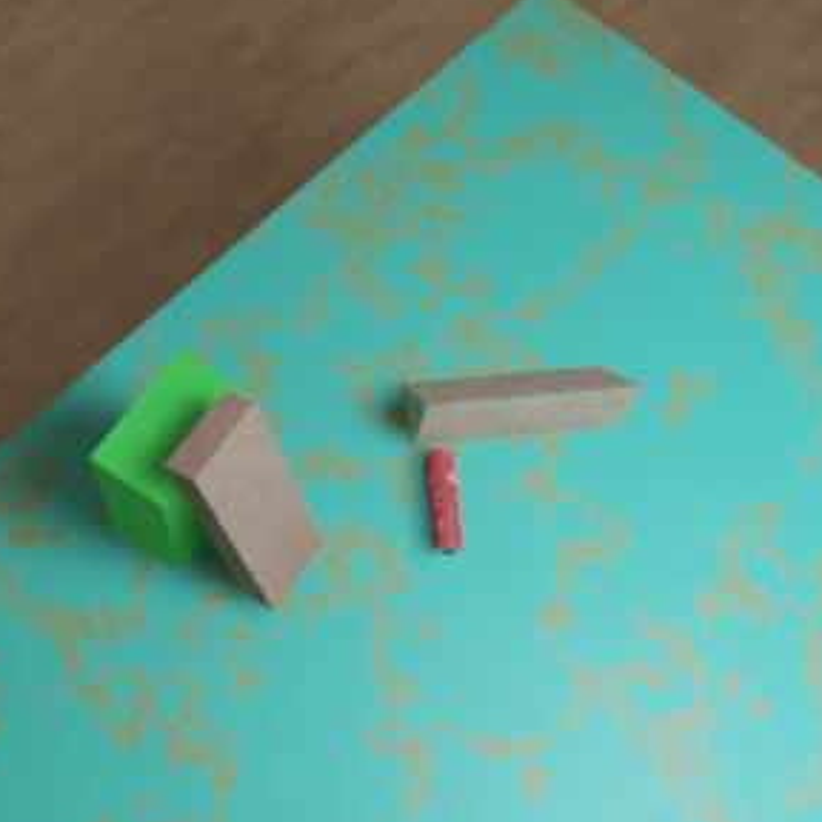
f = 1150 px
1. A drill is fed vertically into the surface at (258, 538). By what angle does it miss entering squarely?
70 deg
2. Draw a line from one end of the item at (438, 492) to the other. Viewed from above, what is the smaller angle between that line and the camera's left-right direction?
85 deg
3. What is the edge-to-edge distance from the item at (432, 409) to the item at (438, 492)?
1cm
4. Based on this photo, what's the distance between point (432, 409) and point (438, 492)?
6cm
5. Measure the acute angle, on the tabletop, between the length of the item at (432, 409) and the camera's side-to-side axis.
9 deg
